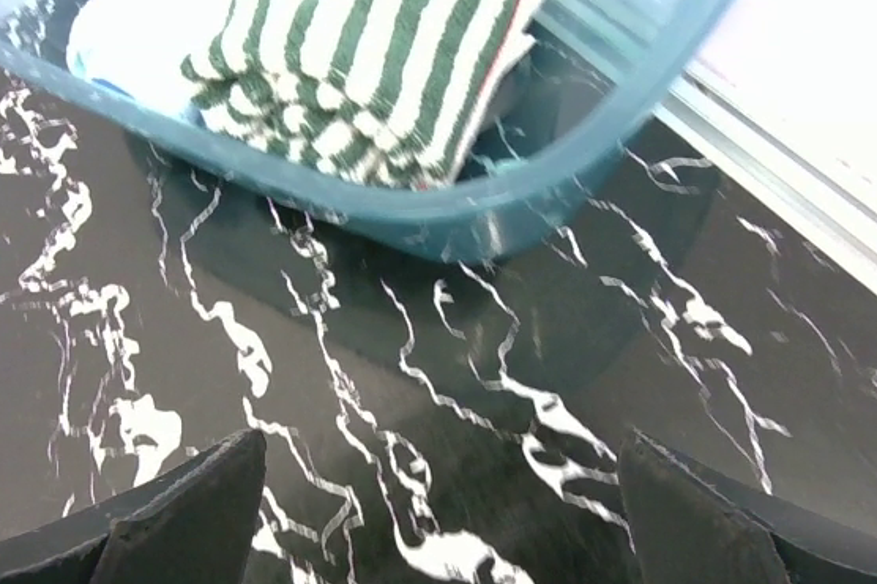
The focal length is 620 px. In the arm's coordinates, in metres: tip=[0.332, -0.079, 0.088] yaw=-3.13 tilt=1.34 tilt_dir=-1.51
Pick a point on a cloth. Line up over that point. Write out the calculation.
Cloth: at (130, 41)
Spot straight below the gripper: (489, 518)
Offset right in the image ≈ -0.140 m
Offset up in the image ≈ 0.201 m
Image right, in the arm's axes = (cos(yaw), sin(yaw)) = (cos(-3.13), sin(-3.13)) = (-1.000, -0.012)
Image up, in the arm's axes = (-sin(yaw), cos(yaw)) = (0.012, -1.000)
Move = offset right * image right + offset up * image up = -0.140 * (-1.000, -0.012) + 0.201 * (0.012, -1.000) = (0.142, -0.199) m
New position = tip + move = (0.332, -0.079) + (0.142, -0.199) = (0.474, -0.278) m
Distance to move = sqrt(0.142^2 + (-0.199)^2) = 0.244 m
Already lined up (within 0.02 m)? 0.244 >= 0.02, so no
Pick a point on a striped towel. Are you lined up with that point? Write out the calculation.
Striped towel: at (361, 81)
Spot straight below the gripper: (489, 518)
Offset right in the image ≈ -0.023 m
Offset up in the image ≈ 0.122 m
Image right, in the arm's axes = (cos(yaw), sin(yaw)) = (cos(-3.13), sin(-3.13)) = (-1.000, -0.012)
Image up, in the arm's axes = (-sin(yaw), cos(yaw)) = (0.012, -1.000)
Move = offset right * image right + offset up * image up = -0.023 * (-1.000, -0.012) + 0.122 * (0.012, -1.000) = (0.024, -0.122) m
New position = tip + move = (0.332, -0.079) + (0.024, -0.122) = (0.356, -0.201) m
Distance to move = sqrt(0.024^2 + (-0.122)^2) = 0.124 m
Lined up (within 0.02 m)? 0.124 >= 0.02, so no
